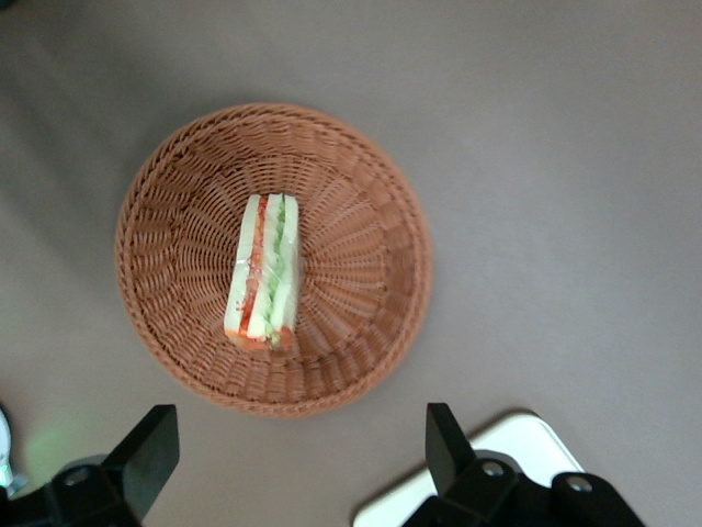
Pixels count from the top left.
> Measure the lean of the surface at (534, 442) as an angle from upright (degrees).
87
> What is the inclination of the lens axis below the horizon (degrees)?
78
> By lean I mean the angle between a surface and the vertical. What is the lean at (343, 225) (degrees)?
85
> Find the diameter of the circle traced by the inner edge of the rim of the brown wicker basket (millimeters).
273
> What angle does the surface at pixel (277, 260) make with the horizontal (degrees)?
50
